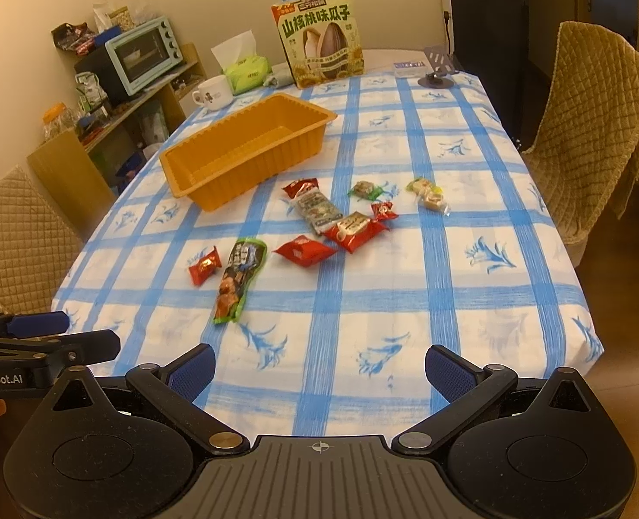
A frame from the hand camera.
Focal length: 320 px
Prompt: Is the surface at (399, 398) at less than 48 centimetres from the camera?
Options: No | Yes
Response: Yes

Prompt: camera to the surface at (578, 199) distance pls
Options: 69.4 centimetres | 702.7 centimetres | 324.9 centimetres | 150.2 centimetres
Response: 69.4 centimetres

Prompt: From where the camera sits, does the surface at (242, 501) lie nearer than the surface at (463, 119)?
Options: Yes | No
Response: Yes

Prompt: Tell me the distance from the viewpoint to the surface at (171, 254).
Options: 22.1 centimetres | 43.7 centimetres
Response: 43.7 centimetres

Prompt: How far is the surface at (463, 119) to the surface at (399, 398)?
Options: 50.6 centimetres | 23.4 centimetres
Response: 50.6 centimetres

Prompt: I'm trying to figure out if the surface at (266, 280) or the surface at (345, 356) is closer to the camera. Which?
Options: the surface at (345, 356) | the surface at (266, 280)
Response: the surface at (345, 356)

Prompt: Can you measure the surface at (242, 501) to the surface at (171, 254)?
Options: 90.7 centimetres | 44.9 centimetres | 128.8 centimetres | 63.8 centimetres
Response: 44.9 centimetres

